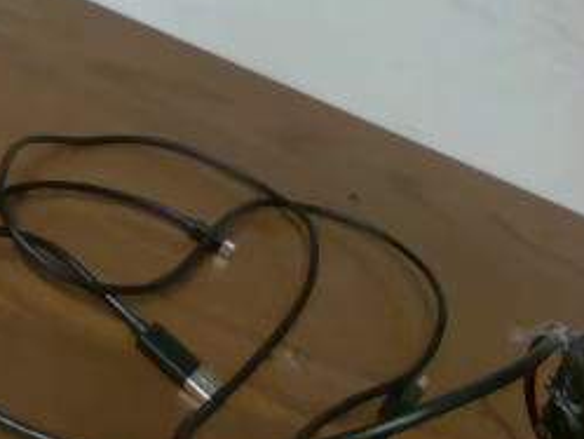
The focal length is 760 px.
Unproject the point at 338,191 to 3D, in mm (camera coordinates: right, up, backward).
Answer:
(29, 20, -520)

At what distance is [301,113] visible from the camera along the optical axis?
0.588 meters

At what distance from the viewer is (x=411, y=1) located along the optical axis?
1.883ft

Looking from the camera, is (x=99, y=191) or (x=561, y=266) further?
(x=561, y=266)

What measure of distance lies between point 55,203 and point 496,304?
27.2cm

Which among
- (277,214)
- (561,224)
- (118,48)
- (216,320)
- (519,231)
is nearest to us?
(216,320)

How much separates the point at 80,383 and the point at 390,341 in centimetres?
17.5

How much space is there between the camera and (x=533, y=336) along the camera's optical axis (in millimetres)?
484

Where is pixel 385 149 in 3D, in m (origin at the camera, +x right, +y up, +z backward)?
(0.069, 0.055, -0.602)

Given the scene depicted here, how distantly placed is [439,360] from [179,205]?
158 mm

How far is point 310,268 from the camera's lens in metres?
0.426

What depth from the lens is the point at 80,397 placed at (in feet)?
0.974

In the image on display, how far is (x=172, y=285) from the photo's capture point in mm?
372

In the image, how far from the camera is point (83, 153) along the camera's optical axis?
0.423m

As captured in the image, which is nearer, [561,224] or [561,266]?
[561,266]

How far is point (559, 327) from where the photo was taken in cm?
47.7

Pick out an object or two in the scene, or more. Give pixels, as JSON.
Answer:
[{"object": "black cable", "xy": [165, 353]}]

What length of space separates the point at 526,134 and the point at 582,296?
0.140m
